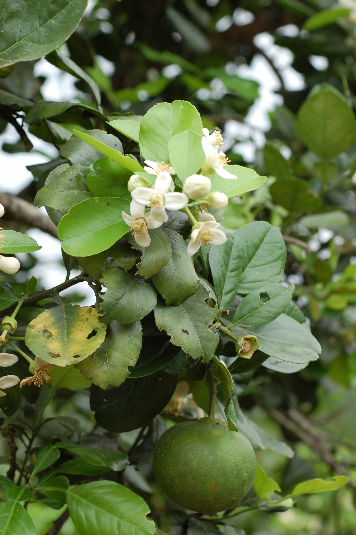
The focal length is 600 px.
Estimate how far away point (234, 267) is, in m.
0.627
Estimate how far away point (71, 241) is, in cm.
52.0
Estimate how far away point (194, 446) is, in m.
0.584
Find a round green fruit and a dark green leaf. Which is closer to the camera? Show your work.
Round green fruit: pixel (204, 465), depth ≈ 57.1 cm
Dark green leaf: pixel (132, 401), depth ≈ 66.5 cm
Comparison: 57.1 < 66.5
Closer to the camera: round green fruit
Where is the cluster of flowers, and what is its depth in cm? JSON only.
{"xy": [179, 199], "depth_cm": 51.5}
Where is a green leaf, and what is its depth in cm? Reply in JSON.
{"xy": [284, 340], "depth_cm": 61.0}
